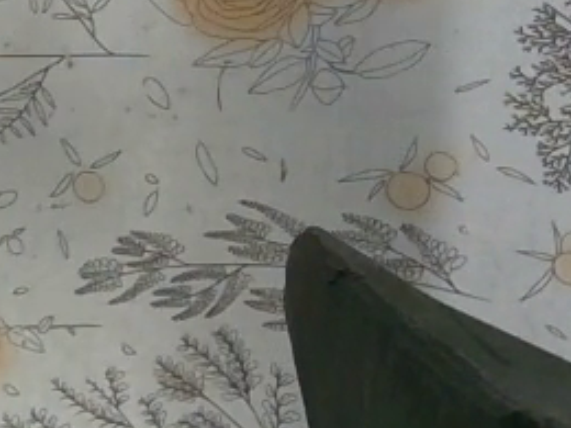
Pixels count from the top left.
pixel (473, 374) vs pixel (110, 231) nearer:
Pixel (473, 374).
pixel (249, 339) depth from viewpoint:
27.7 cm.
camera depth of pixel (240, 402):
27.9 cm.
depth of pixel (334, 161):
27.4 cm.
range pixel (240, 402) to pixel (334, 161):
7.3 cm.
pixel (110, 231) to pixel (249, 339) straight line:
5.0 cm.
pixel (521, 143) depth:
27.5 cm.
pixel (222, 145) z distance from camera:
27.3 cm.
